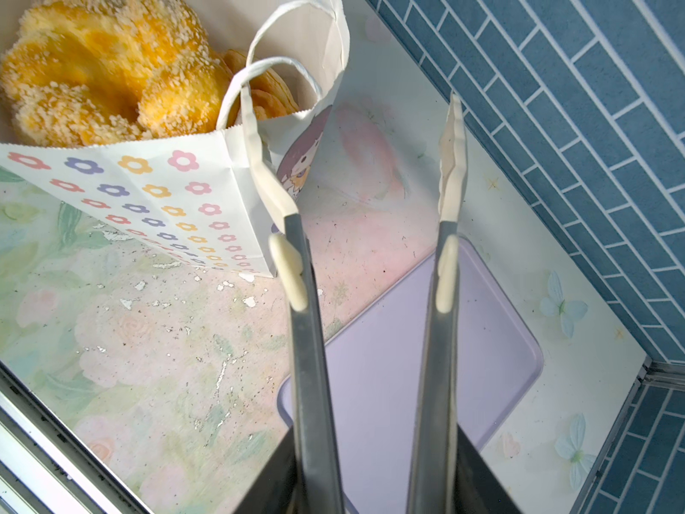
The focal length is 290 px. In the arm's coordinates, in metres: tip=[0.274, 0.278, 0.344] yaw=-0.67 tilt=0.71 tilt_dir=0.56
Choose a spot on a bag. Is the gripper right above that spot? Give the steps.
Bag: pixel (172, 189)
Where the gripper would land: (366, 435)
Gap right in the picture ≈ -0.094 m
Gap up in the picture ≈ 0.108 m
Picture right, in the arm's axes = (cos(yaw), sin(yaw)) = (cos(-0.67), sin(-0.67)) = (0.784, -0.621)
Picture up, in the arm's axes = (-sin(yaw), cos(yaw)) = (0.621, 0.784)
Move = gap right × picture right + gap up × picture up = -0.094 × (0.784, -0.621) + 0.108 × (0.621, 0.784) = (-0.007, 0.143) m
Target = tip + move = (0.274, 0.278) + (-0.007, 0.143) = (0.267, 0.421) m
Length of the move = √((-0.007)² + 0.143²) = 0.143 m
Lined up (within 0.02 m)? 0.143 ≥ 0.02, so no
